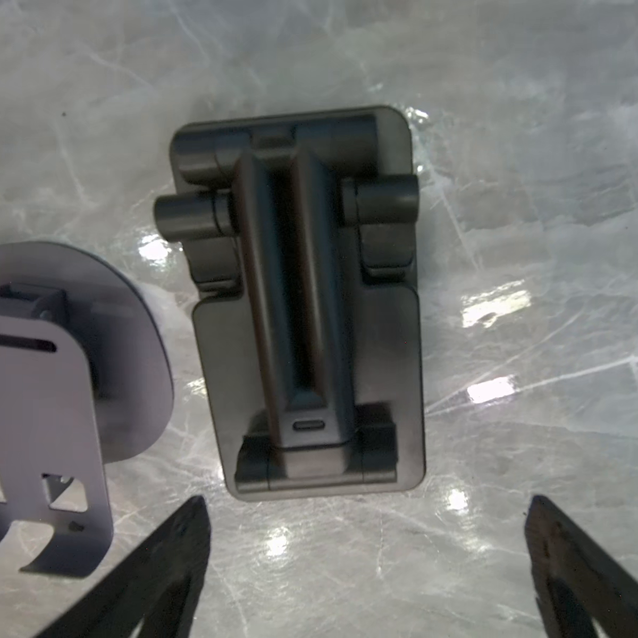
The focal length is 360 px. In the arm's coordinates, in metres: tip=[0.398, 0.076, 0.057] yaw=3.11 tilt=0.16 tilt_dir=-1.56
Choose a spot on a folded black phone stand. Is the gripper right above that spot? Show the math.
Folded black phone stand: at (305, 298)
Going straight down, the gripper lands at: (370, 464)
Gap right in the image ≈ -0.020 m
Gap up in the image ≈ 0.049 m
Image right, in the arm's axes = (cos(yaw), sin(yaw)) = (cos(3.11), sin(3.11)) = (-1.000, 0.032)
Image up, in the arm's axes = (-sin(yaw), cos(yaw)) = (-0.032, -1.000)
Move = gap right × image right + gap up × image up = -0.020 × (-1.000, 0.032) + 0.049 × (-0.032, -1.000) = (0.018, -0.050) m
Target = tip + move = (0.398, 0.076) + (0.018, -0.050) = (0.416, 0.026) m
Distance to move = √(0.018² + (-0.050)²) = 0.053 m
Lined up (within 0.02 m)? 0.053 ≥ 0.02, so no
